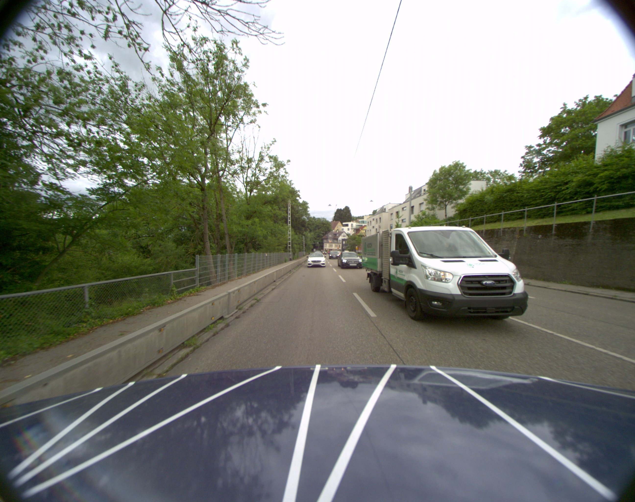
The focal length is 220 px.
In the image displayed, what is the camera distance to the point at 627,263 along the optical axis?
8598 millimetres

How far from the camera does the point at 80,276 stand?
12.4m

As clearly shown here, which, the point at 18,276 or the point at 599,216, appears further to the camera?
the point at 599,216

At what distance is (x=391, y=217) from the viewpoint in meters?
51.4

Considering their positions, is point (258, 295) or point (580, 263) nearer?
point (258, 295)

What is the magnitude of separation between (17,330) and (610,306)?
15382mm

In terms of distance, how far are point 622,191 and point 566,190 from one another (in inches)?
98.0

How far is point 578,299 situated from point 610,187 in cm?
743

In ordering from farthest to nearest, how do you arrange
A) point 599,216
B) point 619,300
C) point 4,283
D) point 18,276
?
1. point 599,216
2. point 619,300
3. point 18,276
4. point 4,283

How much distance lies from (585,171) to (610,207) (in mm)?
2631

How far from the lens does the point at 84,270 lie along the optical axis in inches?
520

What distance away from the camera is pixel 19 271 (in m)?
4.66

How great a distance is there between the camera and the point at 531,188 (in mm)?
15009

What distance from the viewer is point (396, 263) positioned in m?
5.88

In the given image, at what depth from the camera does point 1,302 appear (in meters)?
4.31

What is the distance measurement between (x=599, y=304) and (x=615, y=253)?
336 centimetres

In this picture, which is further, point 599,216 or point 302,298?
point 599,216

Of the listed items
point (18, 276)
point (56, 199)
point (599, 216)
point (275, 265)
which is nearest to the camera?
point (56, 199)

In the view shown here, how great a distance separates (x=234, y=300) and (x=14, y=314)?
4065 mm

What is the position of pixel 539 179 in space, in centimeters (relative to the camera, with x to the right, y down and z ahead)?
(1478, -493, 1491)

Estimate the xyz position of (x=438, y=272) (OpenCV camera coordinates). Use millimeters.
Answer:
(2733, 441, 5078)

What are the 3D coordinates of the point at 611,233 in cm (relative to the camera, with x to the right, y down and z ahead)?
(1211, -81, 923)

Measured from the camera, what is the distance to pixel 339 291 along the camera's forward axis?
30.5ft
